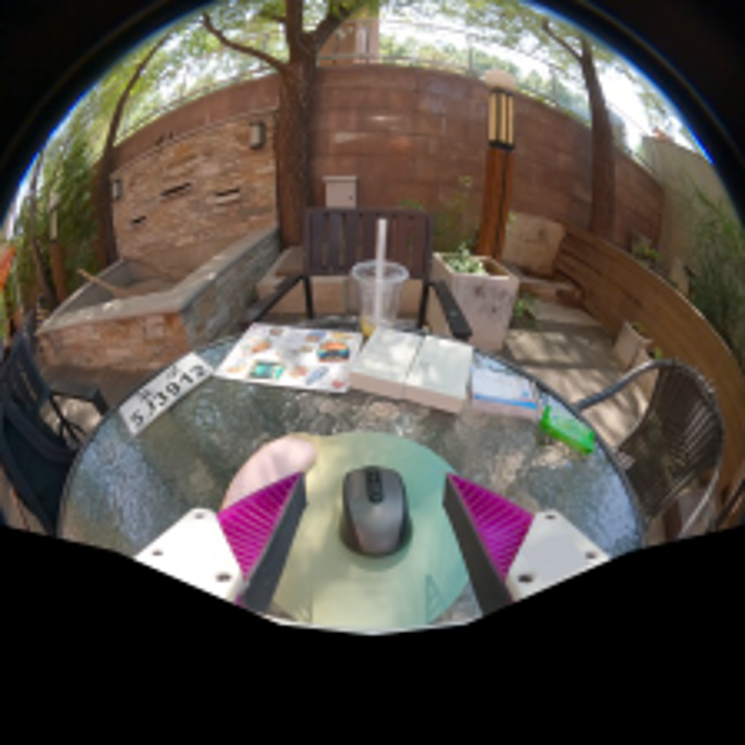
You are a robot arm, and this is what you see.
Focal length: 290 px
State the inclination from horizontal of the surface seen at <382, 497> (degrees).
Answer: 13°
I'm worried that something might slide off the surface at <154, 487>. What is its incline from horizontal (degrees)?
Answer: 0°
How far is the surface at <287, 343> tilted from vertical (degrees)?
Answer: 89°
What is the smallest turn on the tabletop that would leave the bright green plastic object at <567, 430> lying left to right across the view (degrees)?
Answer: 36°
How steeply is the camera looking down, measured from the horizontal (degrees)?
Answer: 39°
